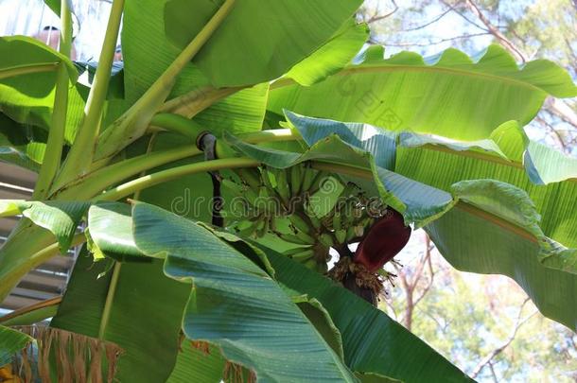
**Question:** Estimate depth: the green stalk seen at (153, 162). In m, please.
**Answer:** The camera is 3.15 m from the green stalk seen at (153, 162).

